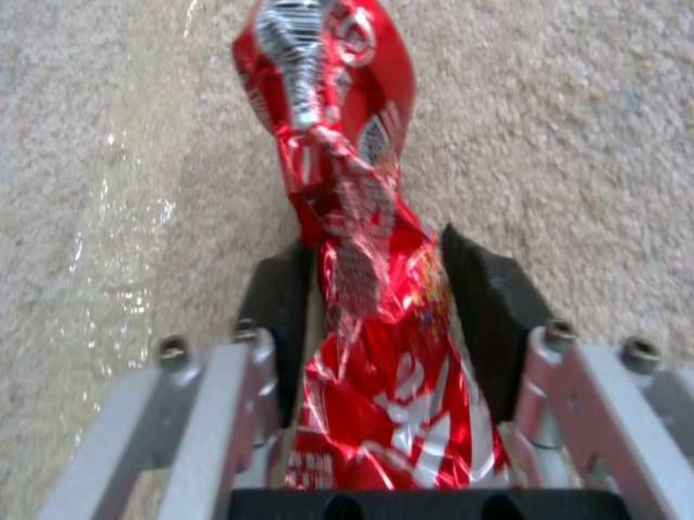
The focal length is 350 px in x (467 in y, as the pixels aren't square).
Tell me: the point at (137, 341) or the point at (212, 58), which is nearer the camera? -> The point at (137, 341).
Estimate the camera's range to the point at (94, 204). [cm] A rough figure will do. -> 15 centimetres.
distance from camera to the point at (549, 37), in cm? A rough figure will do. -> 14 centimetres.
distance from camera to the point at (470, 54), in cm? A rough figure will do. -> 15 centimetres.
The point at (217, 63) — depth, in cm? A rough figure will do. -> 16 centimetres.
